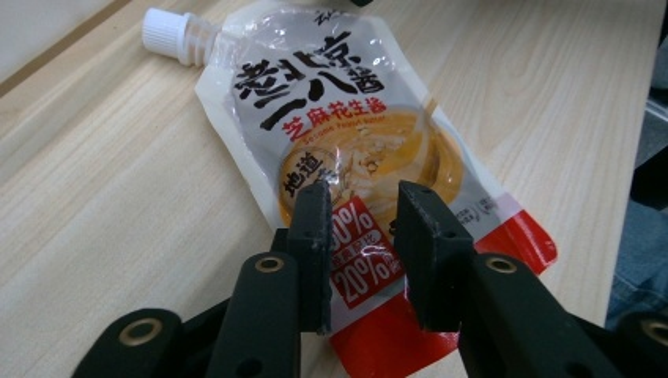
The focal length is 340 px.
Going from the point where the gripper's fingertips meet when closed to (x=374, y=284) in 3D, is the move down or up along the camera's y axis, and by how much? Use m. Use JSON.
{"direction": "down", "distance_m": 0.023}

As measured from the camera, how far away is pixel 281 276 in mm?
65

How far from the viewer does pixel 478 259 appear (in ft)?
0.233

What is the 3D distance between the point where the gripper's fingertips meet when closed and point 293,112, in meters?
0.047

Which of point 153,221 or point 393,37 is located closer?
point 153,221

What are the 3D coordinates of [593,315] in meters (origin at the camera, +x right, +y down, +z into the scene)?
(0.102, 0.050, 0.134)

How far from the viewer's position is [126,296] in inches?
4.45

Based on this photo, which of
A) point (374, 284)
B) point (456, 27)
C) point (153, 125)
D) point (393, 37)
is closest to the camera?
point (374, 284)

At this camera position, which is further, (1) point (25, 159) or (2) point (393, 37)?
(2) point (393, 37)

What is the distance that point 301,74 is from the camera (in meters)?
0.141

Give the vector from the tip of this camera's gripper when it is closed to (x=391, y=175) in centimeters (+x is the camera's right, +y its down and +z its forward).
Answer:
(1.1, -1.2, 0.7)

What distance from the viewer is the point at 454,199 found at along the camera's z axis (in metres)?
0.121

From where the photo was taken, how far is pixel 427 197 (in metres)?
0.088

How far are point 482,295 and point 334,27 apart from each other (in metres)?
0.136

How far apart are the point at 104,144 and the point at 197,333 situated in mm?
103

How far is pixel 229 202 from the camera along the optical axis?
0.130 meters

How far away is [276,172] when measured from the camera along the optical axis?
0.409ft

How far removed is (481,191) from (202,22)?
132mm

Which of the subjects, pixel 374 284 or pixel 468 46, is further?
pixel 468 46

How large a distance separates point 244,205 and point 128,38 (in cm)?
9.6

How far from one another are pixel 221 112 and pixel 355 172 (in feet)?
0.197

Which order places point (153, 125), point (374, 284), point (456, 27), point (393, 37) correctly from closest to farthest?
point (374, 284) < point (153, 125) < point (393, 37) < point (456, 27)

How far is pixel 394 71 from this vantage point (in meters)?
0.154

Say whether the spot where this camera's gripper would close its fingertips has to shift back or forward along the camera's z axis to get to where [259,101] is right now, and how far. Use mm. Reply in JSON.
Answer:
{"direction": "forward", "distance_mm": 21}

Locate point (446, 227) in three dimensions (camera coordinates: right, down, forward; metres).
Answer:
(0.025, 0.008, 0.076)

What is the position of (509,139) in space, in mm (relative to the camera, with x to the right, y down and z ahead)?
(83, -24, 161)

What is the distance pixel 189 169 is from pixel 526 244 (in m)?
0.128
